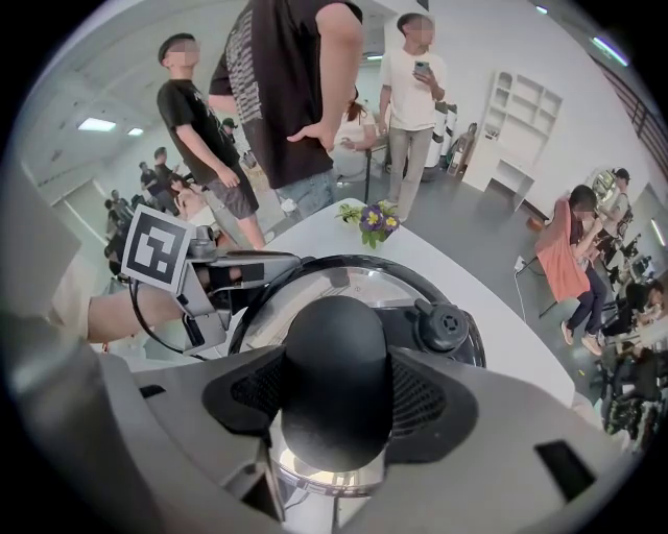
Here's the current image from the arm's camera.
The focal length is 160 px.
distance camera the spot at pixel 466,181
No need to be exact. Tell me briefly.
=> 1966 millimetres or so.
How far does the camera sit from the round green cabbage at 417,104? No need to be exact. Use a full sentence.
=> The camera can't see the round green cabbage from here.
Does the spot at pixel 299,399 lie farther from the camera than the spot at pixel 469,290?
=> no
Locate a black round knob and estimate the distance from the camera (mm).
=> 336,366, 74 millimetres
